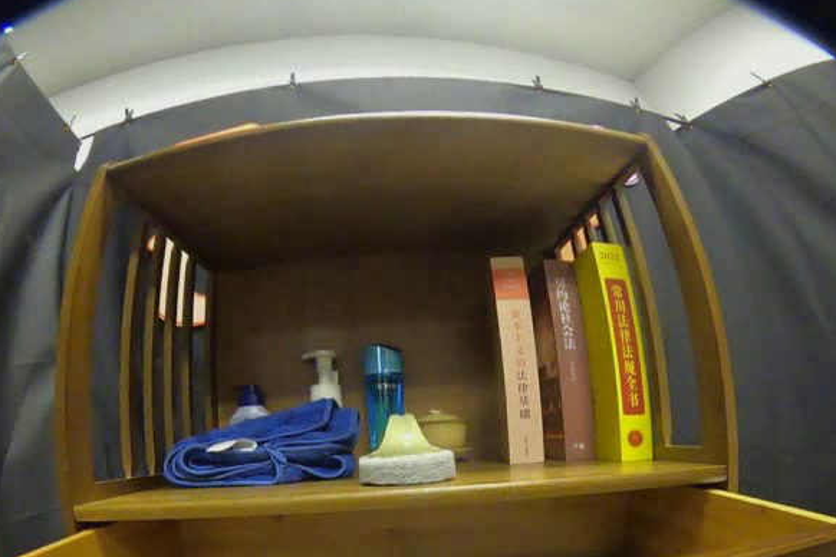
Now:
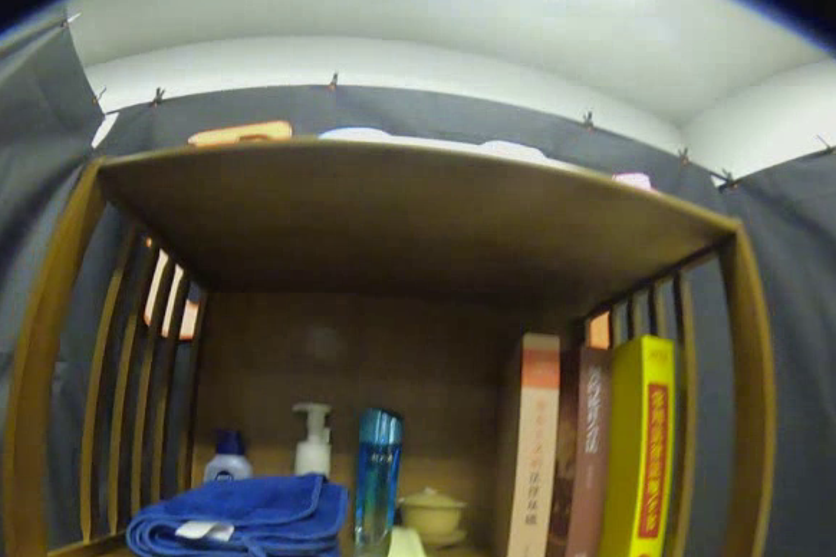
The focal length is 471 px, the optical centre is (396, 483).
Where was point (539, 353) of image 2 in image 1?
[506, 271]
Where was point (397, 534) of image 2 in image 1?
[395, 417]
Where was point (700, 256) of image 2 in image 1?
[626, 171]
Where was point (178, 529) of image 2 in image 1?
[208, 448]
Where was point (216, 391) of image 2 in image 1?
[232, 359]
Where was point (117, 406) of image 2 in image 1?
[146, 363]
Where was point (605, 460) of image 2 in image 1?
[584, 356]
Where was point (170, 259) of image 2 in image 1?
[175, 245]
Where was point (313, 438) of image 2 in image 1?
[324, 379]
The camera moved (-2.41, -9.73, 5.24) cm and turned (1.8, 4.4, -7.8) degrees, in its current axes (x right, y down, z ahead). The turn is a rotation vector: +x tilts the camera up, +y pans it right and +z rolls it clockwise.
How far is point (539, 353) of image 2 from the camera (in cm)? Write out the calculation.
Match in image 1: (506, 271)
Lens distortion: too large to triangulate
Estimated depth ≈ 46.8 cm
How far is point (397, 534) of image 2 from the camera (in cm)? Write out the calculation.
Match in image 1: (395, 417)
Lens distortion: too large to triangulate
Estimated depth ≈ 35.0 cm
